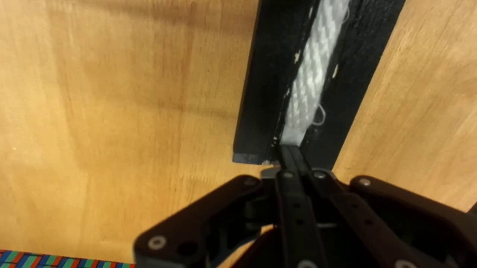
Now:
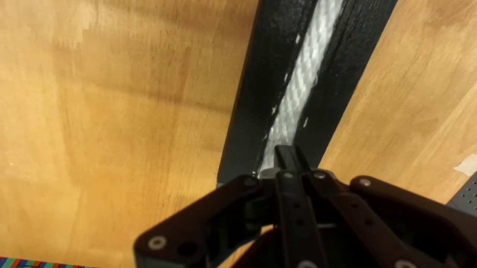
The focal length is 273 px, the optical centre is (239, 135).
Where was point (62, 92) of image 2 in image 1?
[60, 64]
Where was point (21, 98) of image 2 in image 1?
[18, 72]
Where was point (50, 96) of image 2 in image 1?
[49, 69]
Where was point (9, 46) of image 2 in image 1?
[1, 12]
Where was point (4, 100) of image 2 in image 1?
[1, 76]
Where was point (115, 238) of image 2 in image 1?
[127, 228]
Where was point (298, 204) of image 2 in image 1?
on the gripper
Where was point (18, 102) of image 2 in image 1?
[15, 78]
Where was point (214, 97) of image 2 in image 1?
[225, 61]
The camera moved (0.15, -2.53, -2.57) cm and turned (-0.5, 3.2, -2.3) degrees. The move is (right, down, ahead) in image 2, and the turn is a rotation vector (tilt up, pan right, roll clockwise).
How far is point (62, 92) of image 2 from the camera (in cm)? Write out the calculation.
Same point in image 1: (60, 64)
Lens distortion: small
Without the rotation = (60, 64) rotated by (0.5, -3.2, 2.3) degrees = (40, 51)
Shift in y = 51 - 92 = -41 px
Pixels from centre = 51 - 135 = -84 px
Depth = (focal length * move down - pixels from centre * move ahead) / shift = (273 * (-2.53) - (-84) * (-2.57)) / (-41) = (-690.69 - 215.88) / (-41) = -906.57 / (-41) = 22.1 cm
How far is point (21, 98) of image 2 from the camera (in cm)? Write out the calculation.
Same point in image 1: (18, 72)
Lens distortion: small
Without the rotation = (18, 72) rotated by (0.5, -3.2, 2.3) degrees = (-6, 57)
Shift in y = 57 - 98 = -41 px
Pixels from centre = 57 - 135 = -78 px
Depth = (focal length * move down - pixels from centre * move ahead) / shift = (273 * (-2.53) - (-78) * (-2.57)) / (-41) = (-690.69 - 200.46) / (-41) = -891.15 / (-41) = 21.7 cm
